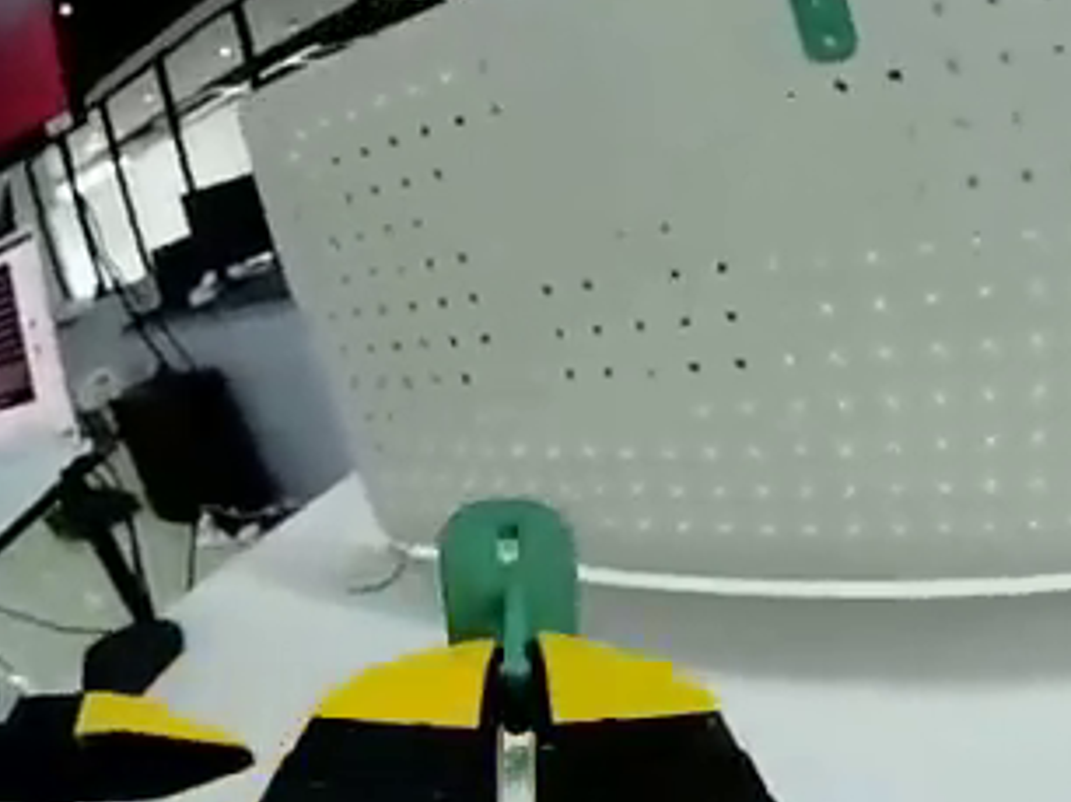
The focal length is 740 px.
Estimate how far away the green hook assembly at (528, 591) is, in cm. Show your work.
Real span ≈ 2.5 cm
Endpoints: (442, 591), (579, 591)
Span in the image = 579 − 442 = 137 px
Distance from the camera = focal length × real span ÷ span in the image = 740 × 2.5 ÷ 137 = 13.5 cm
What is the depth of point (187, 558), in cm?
229.4
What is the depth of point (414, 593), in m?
0.51
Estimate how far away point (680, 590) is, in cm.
43.5
